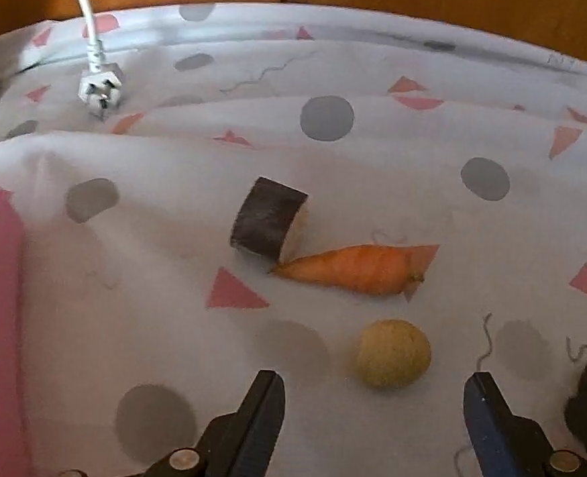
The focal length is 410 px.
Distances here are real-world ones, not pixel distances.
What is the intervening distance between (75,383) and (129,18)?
0.29 m

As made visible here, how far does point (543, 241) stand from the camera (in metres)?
0.20

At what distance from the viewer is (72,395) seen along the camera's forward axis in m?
0.13

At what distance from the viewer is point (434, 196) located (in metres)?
0.21

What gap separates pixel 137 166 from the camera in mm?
204

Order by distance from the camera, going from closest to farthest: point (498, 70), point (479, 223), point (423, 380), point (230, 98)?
point (423, 380) → point (479, 223) → point (230, 98) → point (498, 70)

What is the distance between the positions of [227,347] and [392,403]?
0.07 m

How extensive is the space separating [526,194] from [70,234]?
0.25m

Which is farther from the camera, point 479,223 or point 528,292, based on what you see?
point 479,223

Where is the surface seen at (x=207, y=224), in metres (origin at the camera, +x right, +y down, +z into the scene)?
(-0.040, -0.007, 0.187)

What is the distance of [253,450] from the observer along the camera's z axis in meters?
0.09

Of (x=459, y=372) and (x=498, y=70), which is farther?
(x=498, y=70)

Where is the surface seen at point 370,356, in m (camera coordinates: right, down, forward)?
(0.027, 0.042, 0.141)

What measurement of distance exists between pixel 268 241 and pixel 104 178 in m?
0.10

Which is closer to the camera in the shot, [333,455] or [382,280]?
[333,455]

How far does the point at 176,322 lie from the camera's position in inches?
6.16

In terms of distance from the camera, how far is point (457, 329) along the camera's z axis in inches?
6.40

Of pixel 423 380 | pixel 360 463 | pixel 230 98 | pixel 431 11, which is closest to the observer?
pixel 360 463

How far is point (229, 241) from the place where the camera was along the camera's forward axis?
18.2cm

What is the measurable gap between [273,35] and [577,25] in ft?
1.00

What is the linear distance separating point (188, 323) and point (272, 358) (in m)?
0.04

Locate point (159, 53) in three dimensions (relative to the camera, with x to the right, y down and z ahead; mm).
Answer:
(-118, -154, 309)

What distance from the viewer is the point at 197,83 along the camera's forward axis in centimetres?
27.6
